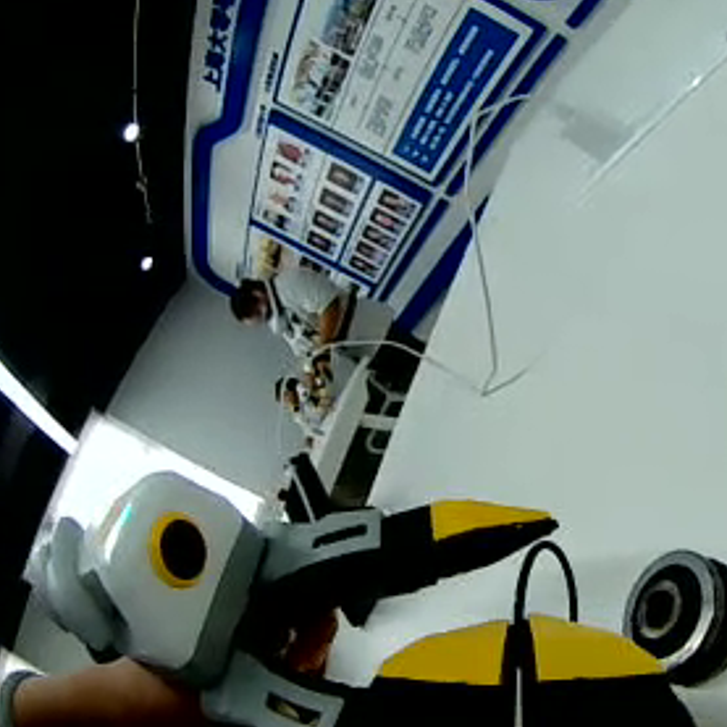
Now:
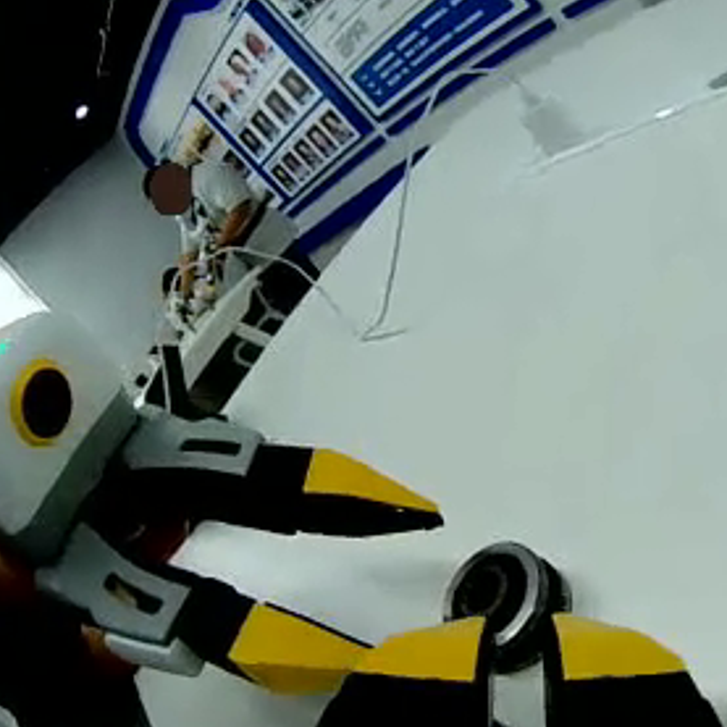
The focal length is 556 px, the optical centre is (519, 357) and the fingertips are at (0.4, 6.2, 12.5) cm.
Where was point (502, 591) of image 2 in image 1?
[677, 608]
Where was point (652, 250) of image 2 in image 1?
out of view
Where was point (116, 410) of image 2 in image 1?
[245, 541]
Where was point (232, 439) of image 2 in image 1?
[357, 522]
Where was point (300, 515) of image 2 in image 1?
[436, 565]
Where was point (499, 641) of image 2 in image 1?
[677, 660]
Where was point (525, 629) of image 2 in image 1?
[705, 642]
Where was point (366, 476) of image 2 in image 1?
[484, 510]
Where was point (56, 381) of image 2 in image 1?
[186, 529]
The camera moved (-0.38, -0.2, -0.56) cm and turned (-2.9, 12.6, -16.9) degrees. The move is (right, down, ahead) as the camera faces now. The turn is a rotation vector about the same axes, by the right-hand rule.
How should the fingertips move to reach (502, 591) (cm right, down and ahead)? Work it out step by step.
In image 1: (677, 608)
Lens distortion: too large to triangulate
Estimated depth ~ 16.3 cm
Right of the camera ~ -0.5 cm
Down from the camera ~ 7.3 cm
Offset = (right, down, depth) - fingertips = (-0.5, 7.3, 16.3) - (0.4, 6.2, 12.5) = (-0.9, 1.1, 3.8) cm
Would the fingertips close on that exact spot? no
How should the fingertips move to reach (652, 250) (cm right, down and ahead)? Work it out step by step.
In image 1: out of view, so can't triangulate
Estimated depth ~ 28.5 cm
Right of the camera ~ 7.0 cm
Down from the camera ~ -5.7 cm
Offset = (right, down, depth) - fingertips = (7.0, -5.7, 28.5) - (0.4, 6.2, 12.5) = (6.6, -11.9, 16.0) cm
Would the fingertips close on that exact spot? no
